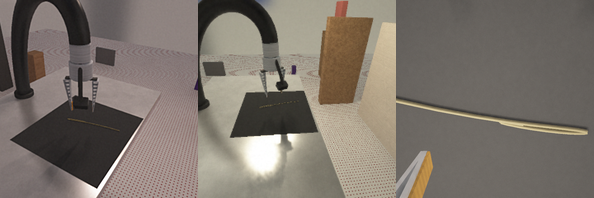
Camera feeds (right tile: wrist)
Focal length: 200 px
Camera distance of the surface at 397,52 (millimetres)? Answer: Maybe 145 millimetres.
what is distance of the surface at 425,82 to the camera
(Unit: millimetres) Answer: I'd say 156 millimetres.
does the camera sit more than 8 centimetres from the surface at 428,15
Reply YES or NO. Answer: YES
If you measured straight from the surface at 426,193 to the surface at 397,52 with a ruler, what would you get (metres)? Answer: It's about 0.156 metres.
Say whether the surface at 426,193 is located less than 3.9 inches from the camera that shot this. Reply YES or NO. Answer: NO
